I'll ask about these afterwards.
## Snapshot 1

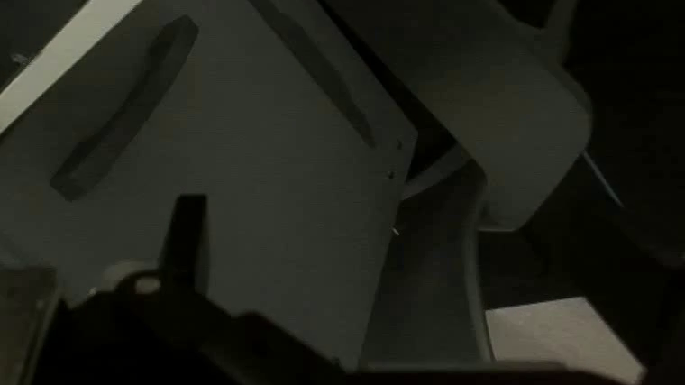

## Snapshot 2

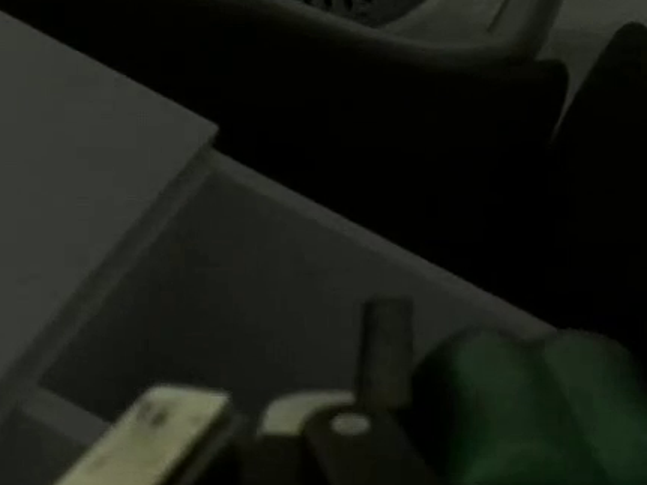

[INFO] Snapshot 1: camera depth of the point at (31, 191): 27.5 cm
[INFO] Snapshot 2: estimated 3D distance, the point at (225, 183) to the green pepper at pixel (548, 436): 22.3 cm
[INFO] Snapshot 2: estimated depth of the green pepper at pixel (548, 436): 13.4 cm
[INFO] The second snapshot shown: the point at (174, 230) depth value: 34.1 cm
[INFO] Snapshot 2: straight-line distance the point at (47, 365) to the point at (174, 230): 7.9 cm
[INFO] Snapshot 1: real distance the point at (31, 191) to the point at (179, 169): 8.1 cm
